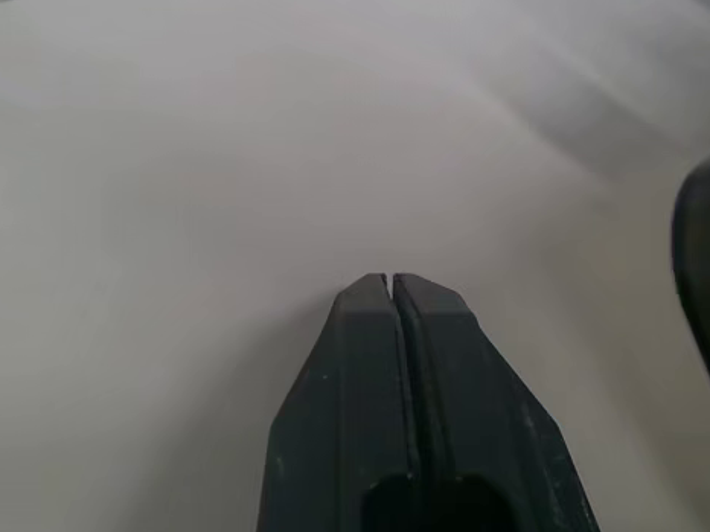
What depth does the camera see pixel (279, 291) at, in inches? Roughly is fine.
4 in.
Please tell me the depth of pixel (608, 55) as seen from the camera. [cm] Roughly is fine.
18 cm.
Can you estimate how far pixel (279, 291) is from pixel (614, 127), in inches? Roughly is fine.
4 in.
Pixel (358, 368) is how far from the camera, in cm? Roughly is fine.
7 cm.
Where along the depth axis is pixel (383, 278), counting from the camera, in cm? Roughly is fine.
10 cm.
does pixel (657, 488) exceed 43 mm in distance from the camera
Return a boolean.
True
